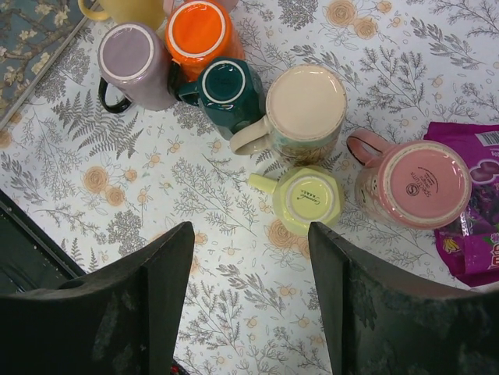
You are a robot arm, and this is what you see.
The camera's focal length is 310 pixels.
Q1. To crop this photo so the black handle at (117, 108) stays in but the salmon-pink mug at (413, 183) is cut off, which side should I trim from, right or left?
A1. Right

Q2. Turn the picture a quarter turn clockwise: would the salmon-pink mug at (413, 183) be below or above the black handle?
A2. Below

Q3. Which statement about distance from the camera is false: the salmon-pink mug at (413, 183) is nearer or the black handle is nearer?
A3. The black handle is nearer

